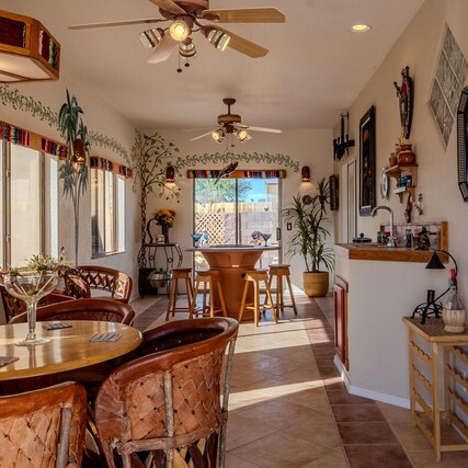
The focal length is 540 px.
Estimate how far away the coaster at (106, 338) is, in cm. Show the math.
Edges: (90, 338), (120, 337)
True span ≈ 12.5 cm
Apparent span = sqrt((120 - 90)^2 + (338 - 337)^2) = 30 px
Depth = focal length * true span / apparent span = 540 * 12.5 / 30 = 225.0 cm
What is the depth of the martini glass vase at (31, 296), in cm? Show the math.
Edges: (30, 271), (30, 345)
True span ≈ 30.2 cm
Apparent span = 345 - 271 = 74 px
Depth = focal length * true span / apparent span = 540 * 30.2 / 74 = 220.4 cm
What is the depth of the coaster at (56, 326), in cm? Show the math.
Edges: (43, 328), (72, 324)
True span ≈ 13.3 cm
Apparent span = sqrt((72 - 43)^2 + (328 - 324)^2) = 29 px
Depth = focal length * true span / apparent span = 540 * 13.3 / 29 = 247.7 cm
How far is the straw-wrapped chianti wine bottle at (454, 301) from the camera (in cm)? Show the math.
Edges: (454, 269), (454, 333)
True span ≈ 35.4 cm
Apparent span = 333 - 269 = 64 px
Depth = focal length * true span / apparent span = 540 * 35.4 / 64 = 298.7 cm
